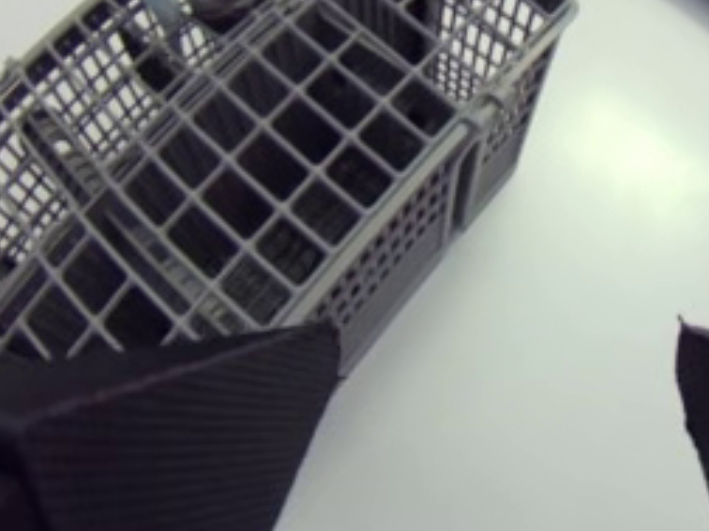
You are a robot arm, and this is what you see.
Let me check the distance from point (552,96) to point (367,507). Use cm. A rough figure will do. Format: JSON -> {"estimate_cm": 23}
Please report the distance between the lens and point (367,507). Use cm. A rough figure will do. Format: JSON -> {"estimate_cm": 26}
How far from point (257,400) is point (482,456)? Use cm. A rough figure will do. Format: JSON -> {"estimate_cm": 20}
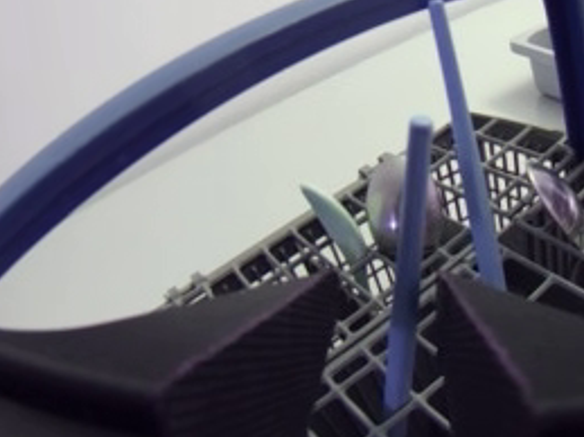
Let me check the distance from point (228,176) to point (120,379). Use cm. A rough figure will do. Format: JSON -> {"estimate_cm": 49}
Please report the distance between the lens and point (323,235). Use cm. A rough figure will do. Format: JSON -> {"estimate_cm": 21}
How far from point (341,30) is point (323,235)? Use cm. A rough figure will do. Format: JSON -> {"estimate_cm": 12}
